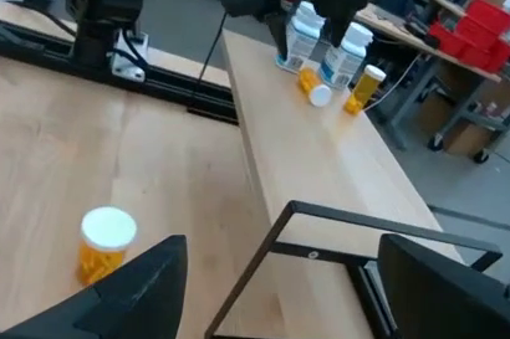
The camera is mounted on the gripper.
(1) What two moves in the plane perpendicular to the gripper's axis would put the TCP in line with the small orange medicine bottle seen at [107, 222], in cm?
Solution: left 12.5 cm, then down 9.7 cm
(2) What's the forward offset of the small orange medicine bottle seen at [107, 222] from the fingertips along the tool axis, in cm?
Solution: about 20.9 cm
